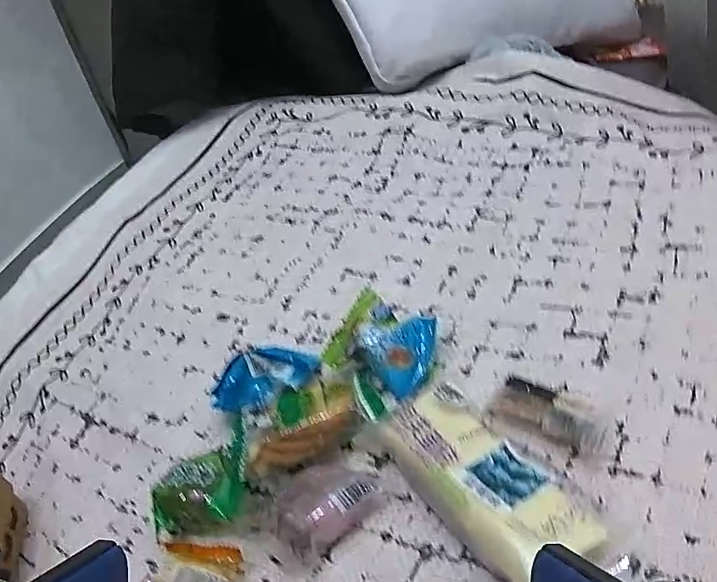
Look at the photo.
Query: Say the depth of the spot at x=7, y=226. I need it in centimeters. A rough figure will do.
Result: 138 cm
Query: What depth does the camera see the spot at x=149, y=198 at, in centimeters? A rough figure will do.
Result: 55 cm
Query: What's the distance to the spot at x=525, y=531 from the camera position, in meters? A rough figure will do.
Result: 0.21 m
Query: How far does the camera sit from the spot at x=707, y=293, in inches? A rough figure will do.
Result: 12 in
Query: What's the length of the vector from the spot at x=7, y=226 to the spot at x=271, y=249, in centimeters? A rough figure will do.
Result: 124 cm
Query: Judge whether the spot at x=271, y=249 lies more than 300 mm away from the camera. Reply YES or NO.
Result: YES
